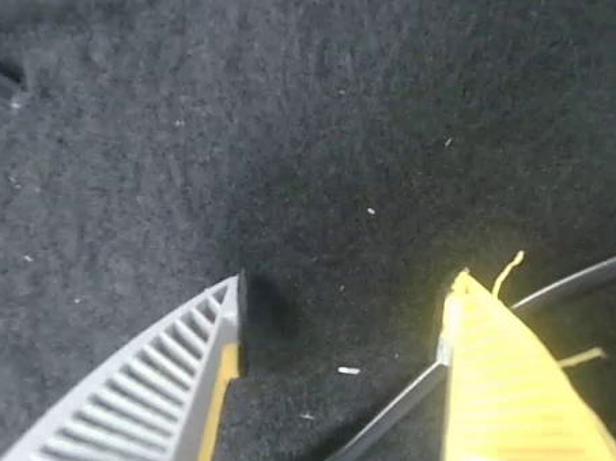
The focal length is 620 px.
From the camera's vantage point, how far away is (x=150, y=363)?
0.317 ft

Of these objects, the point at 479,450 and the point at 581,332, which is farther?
the point at 581,332

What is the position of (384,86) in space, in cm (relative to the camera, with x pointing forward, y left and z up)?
(11.7, -1.5, 2.8)

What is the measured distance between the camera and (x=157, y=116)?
11.7cm

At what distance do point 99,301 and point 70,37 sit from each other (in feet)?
0.167

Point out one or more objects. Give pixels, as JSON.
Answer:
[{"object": "black cable", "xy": [609, 265]}]

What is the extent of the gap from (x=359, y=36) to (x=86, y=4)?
0.051 metres

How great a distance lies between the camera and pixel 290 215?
4.78 inches

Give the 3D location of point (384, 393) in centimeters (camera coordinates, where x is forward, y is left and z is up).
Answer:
(12.9, -1.6, -3.4)

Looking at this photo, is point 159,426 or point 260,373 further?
point 260,373

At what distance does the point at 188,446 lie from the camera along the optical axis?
0.086 m

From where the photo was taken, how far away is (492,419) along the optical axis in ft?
0.284

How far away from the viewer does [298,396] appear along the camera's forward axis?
0.129 meters

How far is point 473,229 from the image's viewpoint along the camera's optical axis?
0.406ft

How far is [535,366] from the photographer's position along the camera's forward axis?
96 millimetres

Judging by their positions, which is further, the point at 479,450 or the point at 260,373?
the point at 260,373

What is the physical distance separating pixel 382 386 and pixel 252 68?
0.069 m

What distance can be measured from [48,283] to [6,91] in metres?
0.037
